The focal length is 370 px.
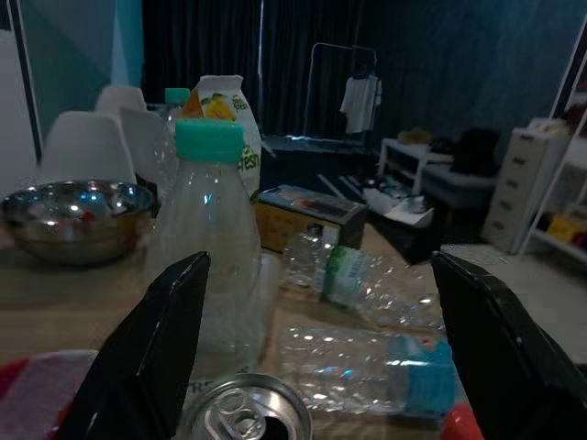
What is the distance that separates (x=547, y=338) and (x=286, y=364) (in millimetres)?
240

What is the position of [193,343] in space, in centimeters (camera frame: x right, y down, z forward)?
(-2.5, 3.1, 9.2)

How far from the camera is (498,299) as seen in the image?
0.254ft

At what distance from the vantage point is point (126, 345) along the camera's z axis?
0.068m

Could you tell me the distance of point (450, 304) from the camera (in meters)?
0.095

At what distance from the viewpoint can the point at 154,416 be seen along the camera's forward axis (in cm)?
6.8

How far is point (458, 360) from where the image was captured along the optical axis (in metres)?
0.090

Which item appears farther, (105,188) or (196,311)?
(105,188)

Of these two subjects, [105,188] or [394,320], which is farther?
[105,188]

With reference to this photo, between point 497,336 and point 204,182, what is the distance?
0.424ft

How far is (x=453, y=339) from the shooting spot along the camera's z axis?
0.094 metres

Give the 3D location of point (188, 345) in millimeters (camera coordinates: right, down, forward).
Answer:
(-25, 30, 87)

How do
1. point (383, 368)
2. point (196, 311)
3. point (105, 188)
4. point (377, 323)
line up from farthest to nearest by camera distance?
point (105, 188) → point (377, 323) → point (383, 368) → point (196, 311)

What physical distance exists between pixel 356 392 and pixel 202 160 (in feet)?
0.654

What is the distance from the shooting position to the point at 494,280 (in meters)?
0.084

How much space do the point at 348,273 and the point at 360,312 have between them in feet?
0.137

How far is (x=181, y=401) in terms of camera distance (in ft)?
0.270

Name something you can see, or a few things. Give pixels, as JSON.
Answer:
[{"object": "upright clear bottle", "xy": [225, 247]}]
